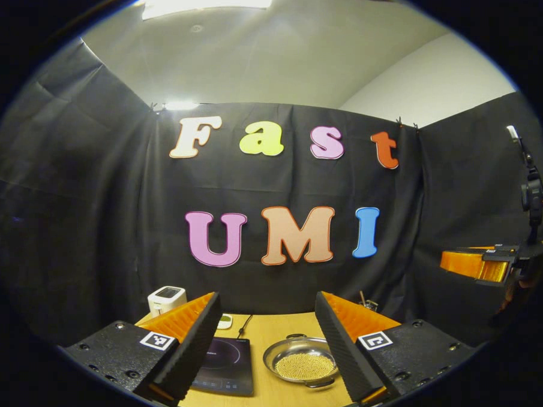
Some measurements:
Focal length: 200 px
depth of the surface at x=279, y=145: 0.946 meters
estimated depth of the surface at x=172, y=124: 0.931 meters
farther target (the surface at x=365, y=171, the surface at x=380, y=114): The surface at x=380, y=114
the surface at x=282, y=180 depth value: 0.919 meters
the surface at x=134, y=186 depth (from camera): 0.855 meters
3D distance between the surface at x=380, y=114 and the surface at x=282, y=180: 1.337 meters
